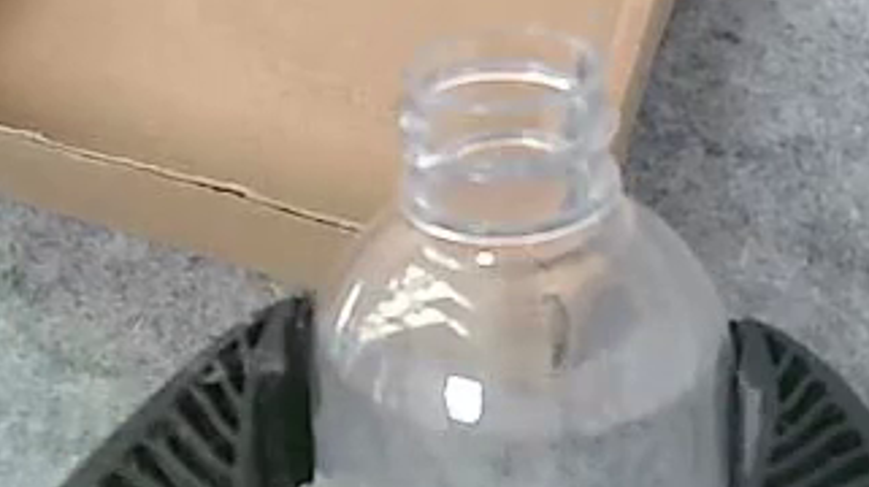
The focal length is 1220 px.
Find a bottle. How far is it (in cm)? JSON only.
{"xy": [521, 390], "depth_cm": 12.9}
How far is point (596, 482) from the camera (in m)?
0.13
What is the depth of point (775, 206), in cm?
24.5
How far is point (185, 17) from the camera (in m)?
0.27
